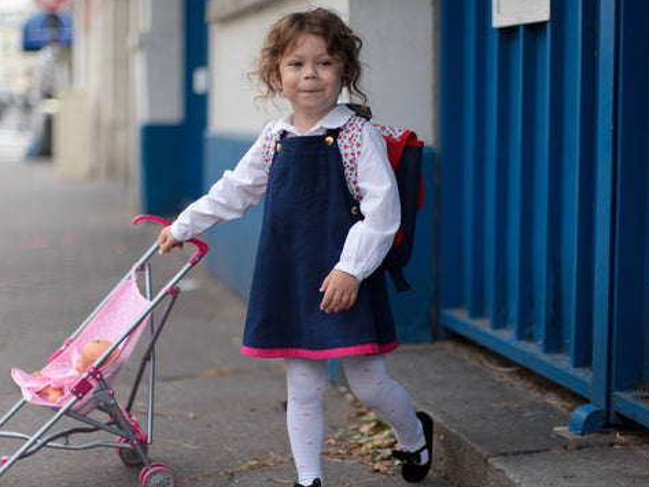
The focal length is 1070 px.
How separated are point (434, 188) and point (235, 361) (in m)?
1.45

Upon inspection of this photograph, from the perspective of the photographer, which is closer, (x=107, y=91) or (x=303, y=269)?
(x=303, y=269)

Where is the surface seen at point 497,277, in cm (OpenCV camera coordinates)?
(75, 15, 462)

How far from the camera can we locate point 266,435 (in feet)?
14.2

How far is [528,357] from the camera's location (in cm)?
427

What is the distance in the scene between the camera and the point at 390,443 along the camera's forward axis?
4.11m

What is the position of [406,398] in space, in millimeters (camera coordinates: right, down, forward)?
(275, 519, 3565)

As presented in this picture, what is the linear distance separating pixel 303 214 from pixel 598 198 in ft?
3.48

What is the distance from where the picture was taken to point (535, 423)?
3.83m

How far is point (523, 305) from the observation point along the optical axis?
14.4 ft

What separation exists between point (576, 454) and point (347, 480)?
0.83m

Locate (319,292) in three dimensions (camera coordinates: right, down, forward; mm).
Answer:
(-17, 156, 3352)

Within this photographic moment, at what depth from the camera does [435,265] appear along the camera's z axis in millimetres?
5000

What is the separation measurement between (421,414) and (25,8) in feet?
173

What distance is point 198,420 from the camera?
455 centimetres

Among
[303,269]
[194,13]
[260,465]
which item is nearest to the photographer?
[303,269]

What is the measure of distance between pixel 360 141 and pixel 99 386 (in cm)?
119

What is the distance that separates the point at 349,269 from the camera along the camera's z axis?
3.18 metres

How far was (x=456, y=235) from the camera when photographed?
496cm

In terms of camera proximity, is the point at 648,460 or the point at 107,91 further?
the point at 107,91

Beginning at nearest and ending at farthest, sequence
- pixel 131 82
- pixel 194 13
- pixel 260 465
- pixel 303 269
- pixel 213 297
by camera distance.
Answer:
pixel 303 269 → pixel 260 465 → pixel 213 297 → pixel 194 13 → pixel 131 82

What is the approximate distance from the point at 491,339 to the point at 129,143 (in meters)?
13.2

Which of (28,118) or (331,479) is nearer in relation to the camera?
(331,479)
